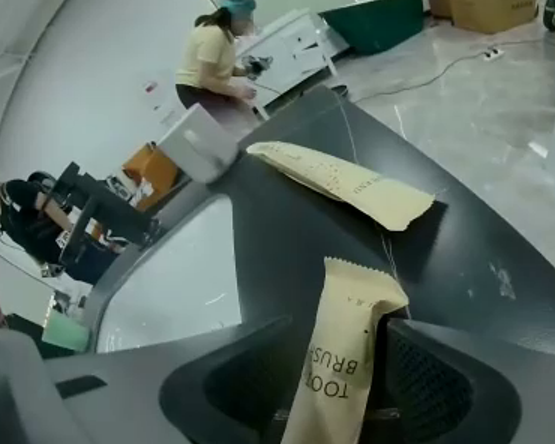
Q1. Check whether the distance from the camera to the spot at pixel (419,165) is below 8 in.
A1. yes

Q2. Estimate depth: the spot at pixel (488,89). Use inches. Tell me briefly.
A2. The spot at pixel (488,89) sits about 34.5 in away.

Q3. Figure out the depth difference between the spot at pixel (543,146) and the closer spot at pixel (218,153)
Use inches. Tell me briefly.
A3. The spot at pixel (543,146) sits 9.2 in further back.

